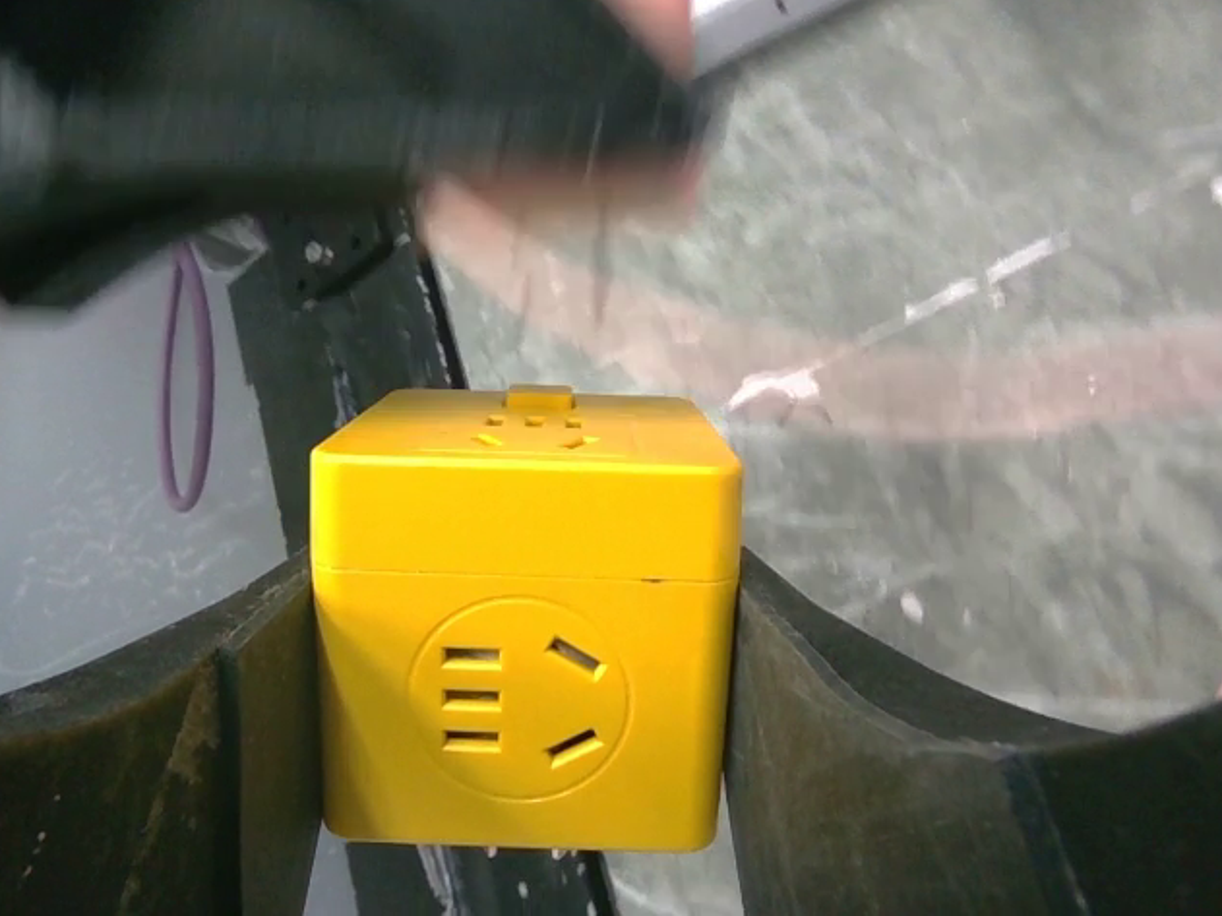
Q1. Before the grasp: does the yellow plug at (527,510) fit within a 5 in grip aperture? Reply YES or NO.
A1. YES

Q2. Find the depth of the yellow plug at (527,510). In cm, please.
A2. ~10.7 cm

